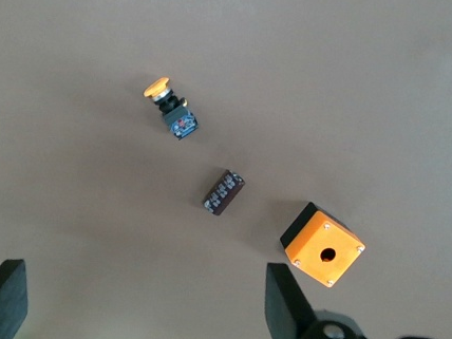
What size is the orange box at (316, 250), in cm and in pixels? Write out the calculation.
Physical size ≈ 8.2 cm
Opposite edges: (301, 269), (339, 223)
Size in the image = √((339 - 301)² + (269 - 223)²) = 60 px
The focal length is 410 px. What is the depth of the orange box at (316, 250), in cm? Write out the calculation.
Distance from the camera = focal length · physical size / size in the image = 410 · 8.2 / 60 = 56.0 cm
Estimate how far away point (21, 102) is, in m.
0.560
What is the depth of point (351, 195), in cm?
59.7
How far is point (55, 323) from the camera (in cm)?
64.1
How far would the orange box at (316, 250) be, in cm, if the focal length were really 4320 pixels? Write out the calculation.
Distance from the camera = focal length · physical size / size in the image = 4320 · 8.2 / 60 = 590.4 cm
